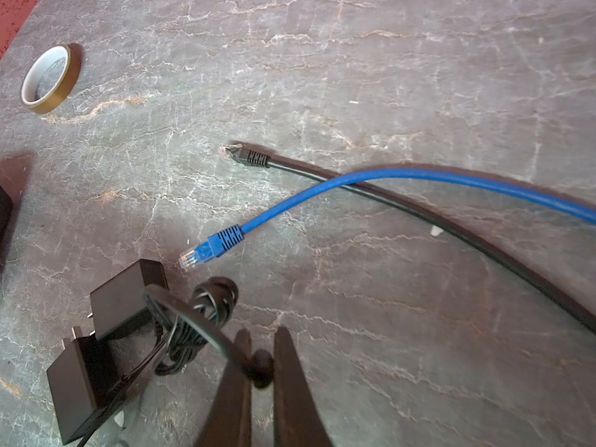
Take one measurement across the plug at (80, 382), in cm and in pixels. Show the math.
Physical size ≈ 4.5 cm
Edges: (50, 390), (117, 374)
Size in the image = √((117 − 50)² + (390 − 374)²) = 69 px
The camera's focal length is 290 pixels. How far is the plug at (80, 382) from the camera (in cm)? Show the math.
Distance = focal length × physical size ÷ size in the image = 290 × 4.5 ÷ 69 = 18.9 cm
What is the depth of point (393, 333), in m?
0.161
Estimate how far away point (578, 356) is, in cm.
13.2
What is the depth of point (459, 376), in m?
0.145
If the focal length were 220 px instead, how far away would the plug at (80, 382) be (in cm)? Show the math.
Distance = focal length × physical size ÷ size in the image = 220 × 4.5 ÷ 69 = 14.3 cm
